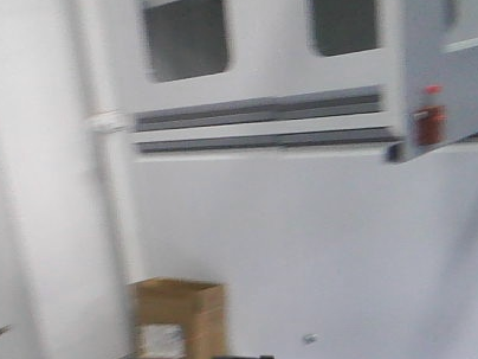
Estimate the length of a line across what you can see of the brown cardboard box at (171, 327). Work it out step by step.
Real size ~ 24.9 cm
Edges: (137, 329), (225, 326)
Size in the image = sqrt((225 - 137)**2 + (329 - 326)**2) = 88 px
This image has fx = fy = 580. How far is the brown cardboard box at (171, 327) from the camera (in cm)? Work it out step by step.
Distance = focal length * real size / size in the image = 580 * 24.9 / 88 = 164.1 cm
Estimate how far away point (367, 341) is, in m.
1.25
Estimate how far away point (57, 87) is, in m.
1.44
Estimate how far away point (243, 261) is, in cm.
142.7
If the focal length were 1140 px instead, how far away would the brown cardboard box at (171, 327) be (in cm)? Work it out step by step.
Distance = focal length * real size / size in the image = 1140 * 24.9 / 88 = 322.6 cm
